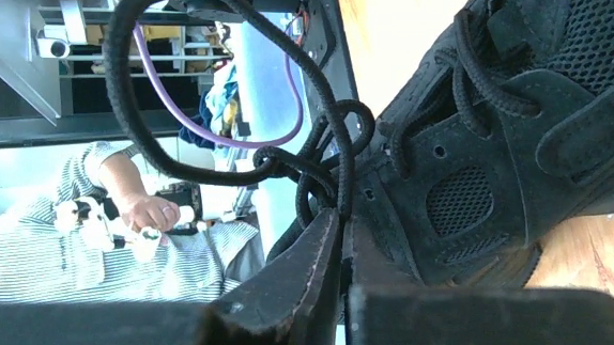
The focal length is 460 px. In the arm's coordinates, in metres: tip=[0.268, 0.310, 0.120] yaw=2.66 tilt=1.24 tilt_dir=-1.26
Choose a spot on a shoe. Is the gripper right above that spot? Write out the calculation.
Shoe: at (610, 93)
Where the gripper would land: (386, 214)
Offset right in the picture ≈ 0.063 m
Offset up in the picture ≈ 0.041 m
Picture right, in the arm's axes = (cos(yaw), sin(yaw)) = (cos(2.66), sin(2.66)) = (-0.886, 0.463)
Picture up, in the arm's axes = (-sin(yaw), cos(yaw)) = (-0.463, -0.886)
Move = offset right * picture right + offset up * picture up = 0.063 * (-0.886, 0.463) + 0.041 * (-0.463, -0.886) = (-0.075, -0.007) m
Goal = tip + move = (0.268, 0.310) + (-0.075, -0.007) = (0.193, 0.303) m
Distance to move = sqrt((-0.075)^2 + (-0.007)^2) = 0.075 m
Lined up (within 0.02 m)? 0.075 >= 0.02, so no
